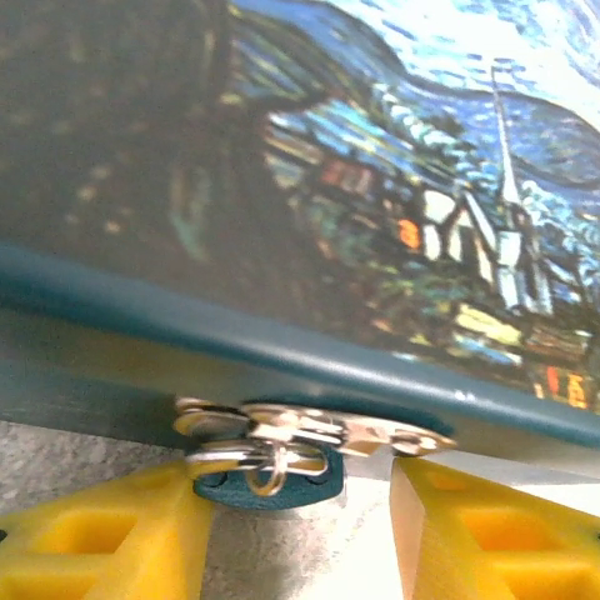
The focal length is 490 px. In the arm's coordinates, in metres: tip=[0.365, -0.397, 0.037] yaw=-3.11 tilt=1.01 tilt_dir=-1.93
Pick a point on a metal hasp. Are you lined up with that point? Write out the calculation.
Metal hasp: at (271, 440)
Where the gripper would land if lowered vertically: (294, 481)
Offset right in the picture ≈ -0.019 m
Offset up in the picture ≈ 0.002 m
Picture right, in the arm's axes = (cos(yaw), sin(yaw)) = (cos(-3.11), sin(-3.11)) = (-1.000, -0.032)
Picture up, in the arm's axes = (-sin(yaw), cos(yaw)) = (0.032, -1.000)
Move = offset right × picture right + offset up × picture up = -0.019 × (-1.000, -0.032) + 0.002 × (0.032, -1.000) = (0.019, -0.001) m
New position = tip + move = (0.365, -0.397) + (0.019, -0.001) = (0.384, -0.398) m
Length of the move = √(0.019² + (-0.001)²) = 0.019 m
Lined up (within 0.02 m)? 0.019 < 0.02, so yes
